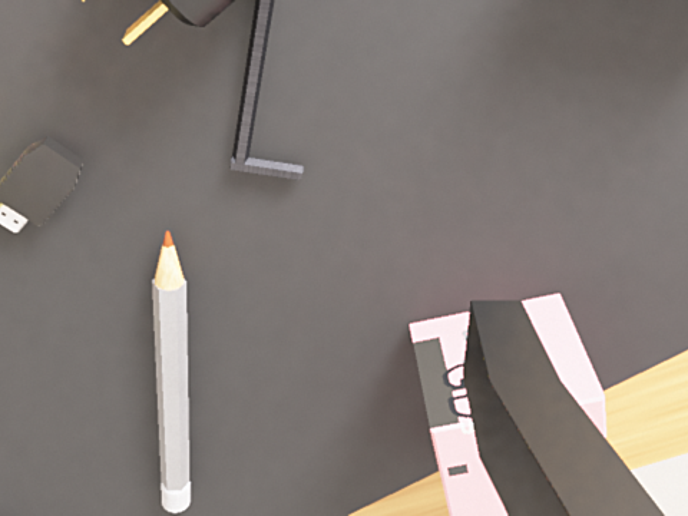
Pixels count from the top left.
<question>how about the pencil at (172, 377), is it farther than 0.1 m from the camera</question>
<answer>Yes</answer>
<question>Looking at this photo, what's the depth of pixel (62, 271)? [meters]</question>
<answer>Looks like 0.238 m.</answer>
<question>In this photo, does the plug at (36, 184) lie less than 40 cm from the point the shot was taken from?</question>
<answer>Yes</answer>
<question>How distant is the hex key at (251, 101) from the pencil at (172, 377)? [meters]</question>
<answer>My estimate is 0.092 m.</answer>
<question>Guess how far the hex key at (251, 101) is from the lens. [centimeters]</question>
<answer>I'd estimate 20.7 cm.</answer>
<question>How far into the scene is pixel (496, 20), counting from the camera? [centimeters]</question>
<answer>Maybe 20.3 cm.</answer>
